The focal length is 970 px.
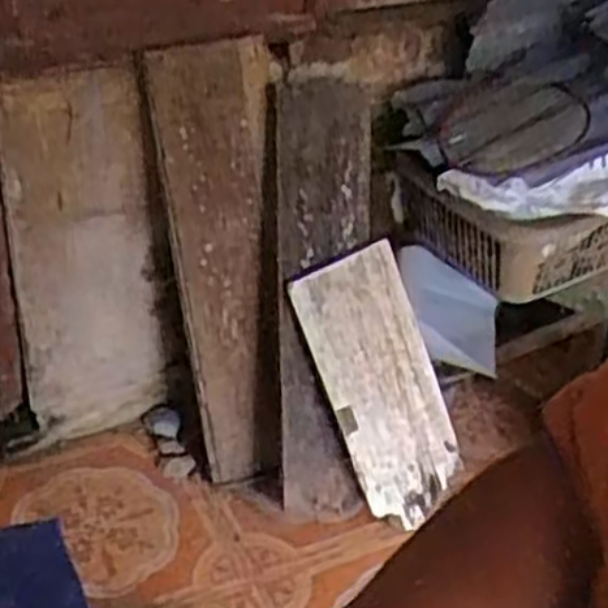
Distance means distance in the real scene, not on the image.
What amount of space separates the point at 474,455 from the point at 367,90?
2.356 ft

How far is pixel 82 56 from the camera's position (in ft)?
4.473

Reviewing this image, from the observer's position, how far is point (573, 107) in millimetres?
1418

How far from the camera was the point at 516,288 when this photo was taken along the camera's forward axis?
1.582 metres

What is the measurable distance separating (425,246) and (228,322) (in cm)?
37.4

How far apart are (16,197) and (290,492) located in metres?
0.656

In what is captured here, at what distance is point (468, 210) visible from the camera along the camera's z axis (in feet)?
4.846

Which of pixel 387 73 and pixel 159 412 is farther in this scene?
pixel 159 412

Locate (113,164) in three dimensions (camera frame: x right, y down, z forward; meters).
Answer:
(-0.290, -0.212, 1.468)

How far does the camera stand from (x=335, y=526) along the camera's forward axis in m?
1.659

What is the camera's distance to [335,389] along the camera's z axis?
5.126 ft

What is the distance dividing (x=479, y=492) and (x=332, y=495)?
1248 mm

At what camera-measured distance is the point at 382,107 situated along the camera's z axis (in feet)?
5.130

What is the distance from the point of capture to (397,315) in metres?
1.573

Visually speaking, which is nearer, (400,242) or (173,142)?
(173,142)

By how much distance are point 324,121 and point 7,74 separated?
18.78 inches

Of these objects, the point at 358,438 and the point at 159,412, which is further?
the point at 159,412

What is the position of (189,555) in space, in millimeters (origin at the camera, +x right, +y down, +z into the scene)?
(-188, 411, 1589)

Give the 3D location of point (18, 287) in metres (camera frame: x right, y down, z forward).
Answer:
(-0.452, -0.027, 1.527)

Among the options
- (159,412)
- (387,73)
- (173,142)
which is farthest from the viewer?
(159,412)

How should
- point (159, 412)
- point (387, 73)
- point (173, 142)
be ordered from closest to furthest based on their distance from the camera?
point (173, 142), point (387, 73), point (159, 412)

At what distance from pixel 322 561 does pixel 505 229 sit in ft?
2.034

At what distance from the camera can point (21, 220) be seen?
1.453m
